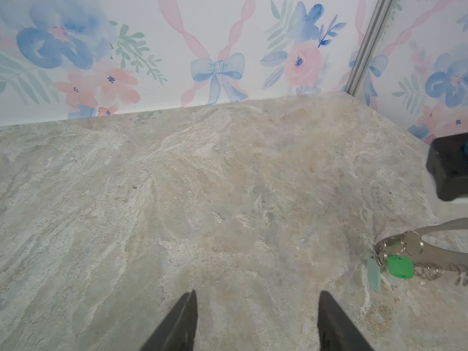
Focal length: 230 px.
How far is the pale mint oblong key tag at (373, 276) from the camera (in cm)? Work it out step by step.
Real size: about 4.6 cm
Endpoints: (373, 256), (373, 291)
Size in pixels = 291 - 256 = 35 px
Depth = focal length * real size / size in pixels = 230 * 4.6 / 35 = 30.2 cm
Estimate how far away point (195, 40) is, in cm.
51.9
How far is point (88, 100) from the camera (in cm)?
48.8
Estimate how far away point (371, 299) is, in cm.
28.1
